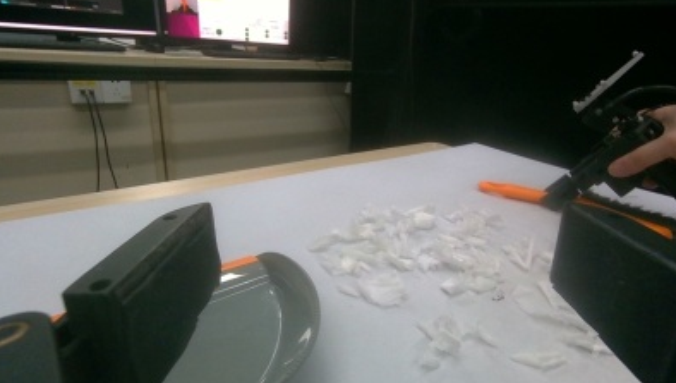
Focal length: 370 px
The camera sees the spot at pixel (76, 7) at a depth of 1.42 meters.
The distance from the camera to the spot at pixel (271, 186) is 0.46 meters.
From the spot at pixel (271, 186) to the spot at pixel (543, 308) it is 0.31 meters.
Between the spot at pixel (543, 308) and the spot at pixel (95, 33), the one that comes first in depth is the spot at pixel (543, 308).
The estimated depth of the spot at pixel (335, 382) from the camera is 0.20 meters.
